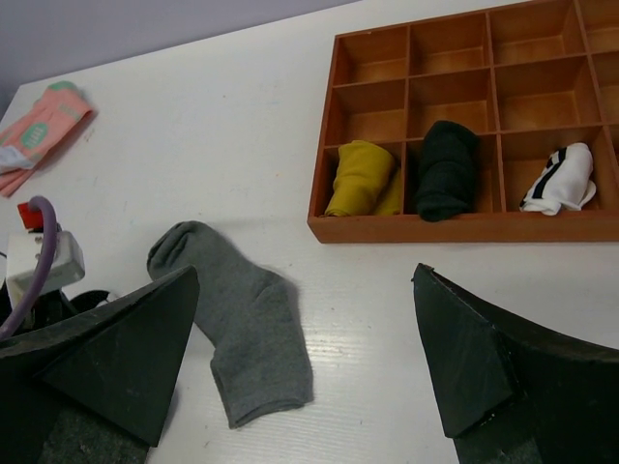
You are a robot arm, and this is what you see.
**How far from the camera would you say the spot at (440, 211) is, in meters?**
0.319m.

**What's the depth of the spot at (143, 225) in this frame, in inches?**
19.2in.

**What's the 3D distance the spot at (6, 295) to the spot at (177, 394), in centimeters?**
17.5cm.

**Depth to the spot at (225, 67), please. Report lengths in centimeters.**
58.3cm.

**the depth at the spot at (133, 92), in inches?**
24.7in.

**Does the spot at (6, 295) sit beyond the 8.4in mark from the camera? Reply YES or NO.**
YES.

